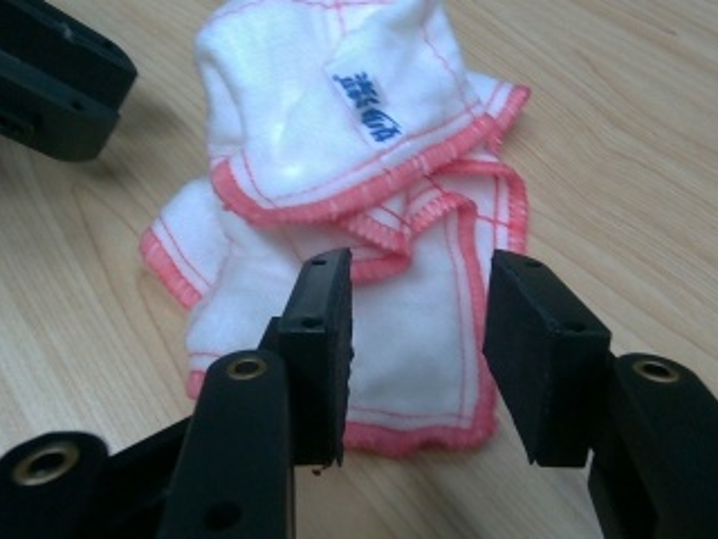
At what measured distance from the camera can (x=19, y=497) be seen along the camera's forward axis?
0.05 meters

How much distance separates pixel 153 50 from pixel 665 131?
0.773 ft

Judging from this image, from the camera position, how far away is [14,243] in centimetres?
16.8

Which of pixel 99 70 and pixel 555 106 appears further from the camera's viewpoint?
pixel 555 106

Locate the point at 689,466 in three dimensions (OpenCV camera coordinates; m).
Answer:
(0.036, 0.022, 0.052)

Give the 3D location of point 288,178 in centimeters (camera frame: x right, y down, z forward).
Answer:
(-2.0, -2.6, 13.7)

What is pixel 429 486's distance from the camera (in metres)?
0.13

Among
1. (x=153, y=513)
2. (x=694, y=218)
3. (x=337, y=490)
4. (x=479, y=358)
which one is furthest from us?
(x=694, y=218)

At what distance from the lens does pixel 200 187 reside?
165 millimetres

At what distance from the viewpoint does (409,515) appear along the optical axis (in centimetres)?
12.8

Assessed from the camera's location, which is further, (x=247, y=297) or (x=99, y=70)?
(x=99, y=70)

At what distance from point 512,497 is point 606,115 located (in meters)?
0.17

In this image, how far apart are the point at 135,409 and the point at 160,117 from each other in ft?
0.40

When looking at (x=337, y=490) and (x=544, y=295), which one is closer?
(x=544, y=295)

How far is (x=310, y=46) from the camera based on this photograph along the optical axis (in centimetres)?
14.9

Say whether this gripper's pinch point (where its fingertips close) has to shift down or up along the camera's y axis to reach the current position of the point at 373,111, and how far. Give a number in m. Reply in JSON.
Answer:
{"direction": "up", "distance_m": 0.055}

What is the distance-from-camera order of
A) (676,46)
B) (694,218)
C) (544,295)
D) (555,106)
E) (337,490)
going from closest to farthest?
1. (544,295)
2. (337,490)
3. (694,218)
4. (555,106)
5. (676,46)

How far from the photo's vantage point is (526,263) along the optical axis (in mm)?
95

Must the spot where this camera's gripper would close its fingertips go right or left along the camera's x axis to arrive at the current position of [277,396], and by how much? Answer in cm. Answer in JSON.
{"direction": "left", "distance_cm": 2.3}

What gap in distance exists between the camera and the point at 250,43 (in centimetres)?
14.6

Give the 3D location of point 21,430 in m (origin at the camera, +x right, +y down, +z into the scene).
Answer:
(-0.093, 0.044, 0.135)

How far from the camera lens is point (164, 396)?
142 mm

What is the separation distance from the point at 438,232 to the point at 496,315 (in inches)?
2.58

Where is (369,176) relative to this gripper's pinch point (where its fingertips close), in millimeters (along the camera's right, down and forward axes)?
(-9, -35, 27)

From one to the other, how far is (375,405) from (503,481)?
0.134ft

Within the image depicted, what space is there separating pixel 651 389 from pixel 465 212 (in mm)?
104

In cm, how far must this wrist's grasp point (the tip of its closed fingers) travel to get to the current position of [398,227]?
3.8
